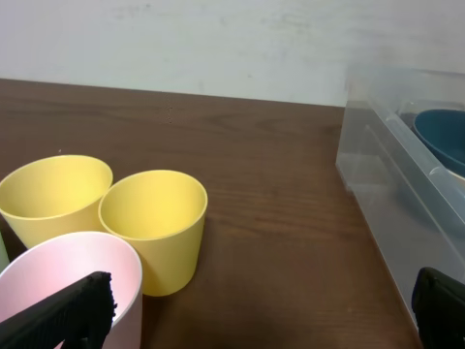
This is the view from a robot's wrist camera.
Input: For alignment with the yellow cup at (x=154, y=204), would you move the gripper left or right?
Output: left
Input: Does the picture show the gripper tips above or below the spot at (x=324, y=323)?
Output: above
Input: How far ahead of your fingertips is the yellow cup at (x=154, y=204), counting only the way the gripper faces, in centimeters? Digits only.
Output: 16.4
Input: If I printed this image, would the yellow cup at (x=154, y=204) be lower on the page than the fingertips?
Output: no
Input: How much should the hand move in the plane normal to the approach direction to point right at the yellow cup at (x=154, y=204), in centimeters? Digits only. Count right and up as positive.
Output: [-8.9, -7.1]
